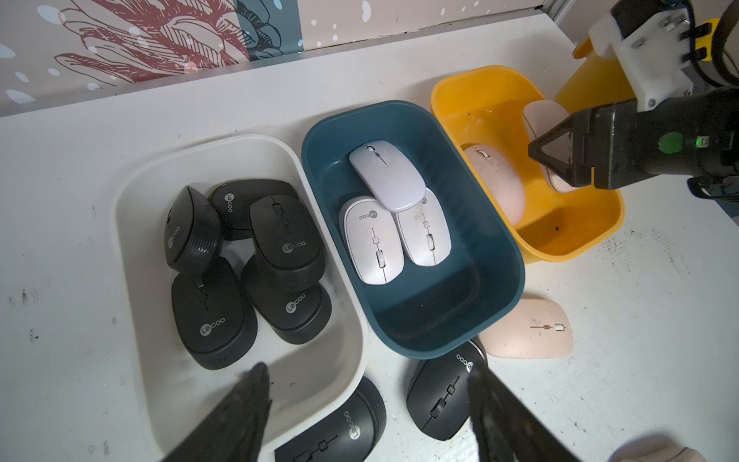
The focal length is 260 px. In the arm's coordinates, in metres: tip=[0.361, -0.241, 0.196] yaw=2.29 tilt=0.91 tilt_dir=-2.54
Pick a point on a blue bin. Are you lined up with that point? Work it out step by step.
Blue bin: at (440, 303)
Where the gripper would land if lowered straight down: (341, 361)
Gap right in the picture: about 0.109 m
Gap up in the picture: about 0.053 m
Picture right, in the arm's axes = (cos(yaw), sin(yaw)) = (cos(2.29), sin(2.29)) = (-0.659, 0.752)
Picture up, in the arm's axes = (-sin(yaw), cos(yaw)) = (-0.752, -0.659)
Move = gap right * picture right + gap up * picture up = 0.109 * (-0.659, 0.752) + 0.053 * (-0.752, -0.659) = (-0.112, 0.047) m
Goal = tip + move = (0.361, -0.241) + (-0.112, 0.047) = (0.249, -0.194) m
Length of the move = sqrt((-0.112)^2 + 0.047^2) = 0.121 m
Lined up (within 0.02 m)? 0.121 >= 0.02, so no
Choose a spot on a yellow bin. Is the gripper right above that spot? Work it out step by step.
Yellow bin: at (481, 98)
Where the gripper would land if lowered straight down: (341, 361)
Gap right in the picture: about 0.195 m
Gap up in the picture: about 0.332 m
Picture right, in the arm's axes = (cos(yaw), sin(yaw)) = (cos(2.29), sin(2.29)) = (-0.659, 0.752)
Picture up, in the arm's axes = (-sin(yaw), cos(yaw)) = (-0.752, -0.659)
Move = gap right * picture right + gap up * picture up = 0.195 * (-0.659, 0.752) + 0.332 * (-0.752, -0.659) = (-0.378, -0.072) m
Goal = tip + move = (0.361, -0.241) + (-0.378, -0.072) = (-0.017, -0.313) m
Length of the move = sqrt((-0.378)^2 + (-0.072)^2) = 0.385 m
Lined up (within 0.02 m)? 0.385 >= 0.02, so no
